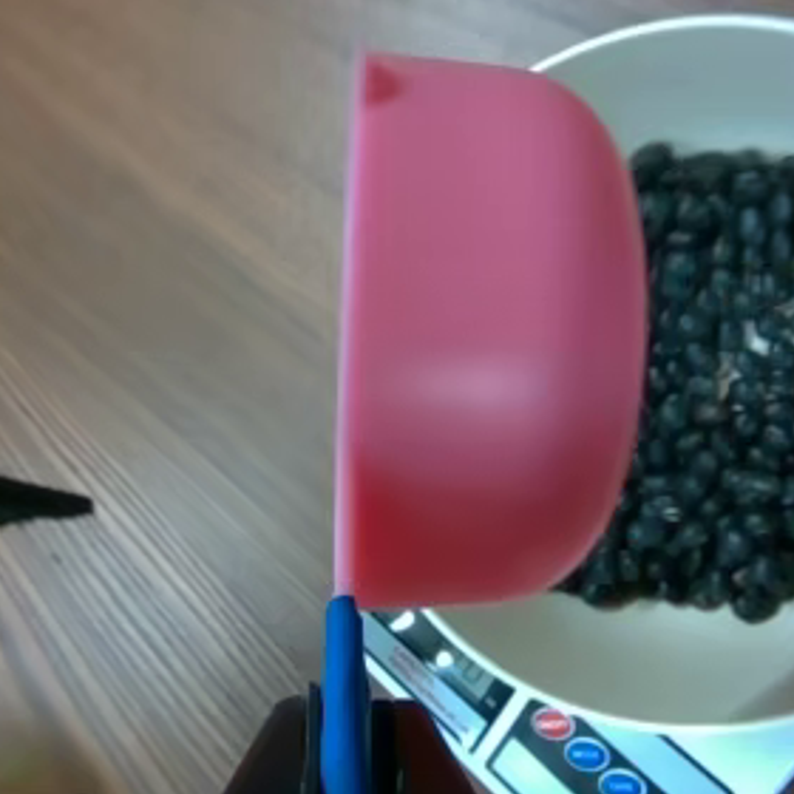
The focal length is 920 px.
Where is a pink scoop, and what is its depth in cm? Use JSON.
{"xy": [494, 299], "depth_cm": 10.5}
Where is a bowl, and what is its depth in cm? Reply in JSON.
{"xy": [716, 80], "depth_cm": 23.4}
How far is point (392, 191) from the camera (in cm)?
10.6
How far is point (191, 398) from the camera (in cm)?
43.1
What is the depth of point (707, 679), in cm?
22.8
